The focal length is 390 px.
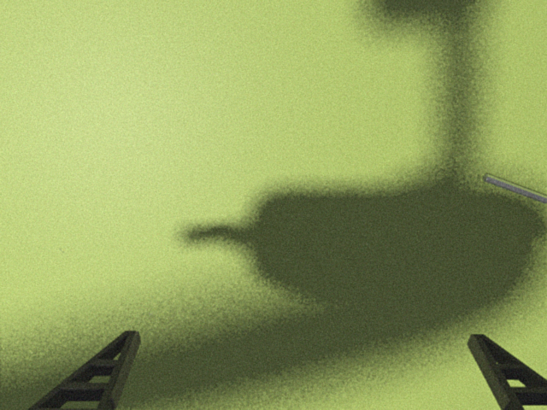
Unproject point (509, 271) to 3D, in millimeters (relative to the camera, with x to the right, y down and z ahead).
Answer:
(118, 33, 195)

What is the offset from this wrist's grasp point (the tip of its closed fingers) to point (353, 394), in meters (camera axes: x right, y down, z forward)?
(0.035, 0.065, 0.101)

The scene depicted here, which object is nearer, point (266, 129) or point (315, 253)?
point (266, 129)

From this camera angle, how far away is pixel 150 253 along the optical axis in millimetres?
178

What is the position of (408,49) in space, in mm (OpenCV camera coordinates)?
(54, -62, 156)

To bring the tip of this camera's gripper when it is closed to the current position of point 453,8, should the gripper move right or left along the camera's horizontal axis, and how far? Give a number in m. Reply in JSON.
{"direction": "right", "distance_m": 0.061}

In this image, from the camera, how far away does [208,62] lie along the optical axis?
15.2cm

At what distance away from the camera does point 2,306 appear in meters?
0.18

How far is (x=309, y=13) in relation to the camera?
149 millimetres

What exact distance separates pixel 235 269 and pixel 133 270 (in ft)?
0.15

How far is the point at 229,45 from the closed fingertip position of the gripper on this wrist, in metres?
0.11

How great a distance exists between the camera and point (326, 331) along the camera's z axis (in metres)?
0.20

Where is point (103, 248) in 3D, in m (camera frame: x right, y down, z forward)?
(-0.076, 0.019, 0.176)

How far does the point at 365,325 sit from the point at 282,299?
0.05 m

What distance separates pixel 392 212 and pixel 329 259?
0.120 feet

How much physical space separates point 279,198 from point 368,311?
7.7cm

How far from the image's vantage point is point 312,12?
0.488ft

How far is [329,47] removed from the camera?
0.15 metres

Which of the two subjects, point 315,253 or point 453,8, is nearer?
point 453,8

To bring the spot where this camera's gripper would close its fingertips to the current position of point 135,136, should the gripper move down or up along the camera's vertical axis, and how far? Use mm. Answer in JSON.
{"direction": "up", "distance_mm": 67}

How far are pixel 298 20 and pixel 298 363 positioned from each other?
16.4 centimetres

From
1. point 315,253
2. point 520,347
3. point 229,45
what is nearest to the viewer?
point 229,45

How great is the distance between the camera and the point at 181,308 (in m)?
0.19

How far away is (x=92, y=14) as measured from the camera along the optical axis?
14.4 centimetres

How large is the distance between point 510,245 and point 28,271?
22.7cm

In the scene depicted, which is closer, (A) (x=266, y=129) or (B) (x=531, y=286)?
(A) (x=266, y=129)

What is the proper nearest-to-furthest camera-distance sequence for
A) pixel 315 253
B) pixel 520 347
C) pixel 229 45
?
pixel 229 45
pixel 315 253
pixel 520 347
